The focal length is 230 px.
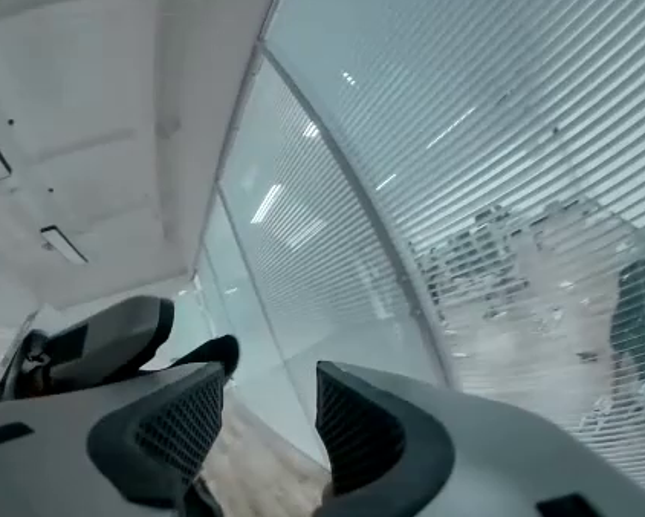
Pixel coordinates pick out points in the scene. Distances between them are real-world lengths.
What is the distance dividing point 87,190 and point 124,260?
1469 mm

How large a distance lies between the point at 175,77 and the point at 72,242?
243.2 centimetres

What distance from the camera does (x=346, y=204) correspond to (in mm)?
833

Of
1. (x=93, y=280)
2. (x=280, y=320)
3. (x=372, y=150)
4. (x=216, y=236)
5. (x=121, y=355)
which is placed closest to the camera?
(x=121, y=355)

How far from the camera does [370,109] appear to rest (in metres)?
0.644

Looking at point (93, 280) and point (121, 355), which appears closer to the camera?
point (121, 355)

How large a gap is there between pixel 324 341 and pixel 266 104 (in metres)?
1.231

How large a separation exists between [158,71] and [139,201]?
5.179 feet

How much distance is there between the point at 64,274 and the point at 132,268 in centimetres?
108.5

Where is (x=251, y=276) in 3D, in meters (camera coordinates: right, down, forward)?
(-0.527, 0.135, 1.669)

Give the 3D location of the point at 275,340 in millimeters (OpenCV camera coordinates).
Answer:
(-325, 602, 1623)

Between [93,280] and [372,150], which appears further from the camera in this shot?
[93,280]

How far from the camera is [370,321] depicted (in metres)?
0.898

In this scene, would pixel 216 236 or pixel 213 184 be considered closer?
pixel 213 184

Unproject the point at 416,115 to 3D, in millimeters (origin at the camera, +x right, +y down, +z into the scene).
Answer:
(265, -373, 558)

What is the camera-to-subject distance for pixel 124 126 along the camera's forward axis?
1409 mm

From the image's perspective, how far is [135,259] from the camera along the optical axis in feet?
9.392

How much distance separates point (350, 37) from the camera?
0.571 metres

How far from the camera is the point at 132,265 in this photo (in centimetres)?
291.8

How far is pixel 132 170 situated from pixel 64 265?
1.781 meters

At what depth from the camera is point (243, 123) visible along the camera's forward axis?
119.6 centimetres

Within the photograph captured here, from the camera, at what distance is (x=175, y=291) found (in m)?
3.785

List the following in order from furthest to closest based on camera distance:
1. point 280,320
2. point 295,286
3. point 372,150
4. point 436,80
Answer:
point 280,320 → point 295,286 → point 372,150 → point 436,80
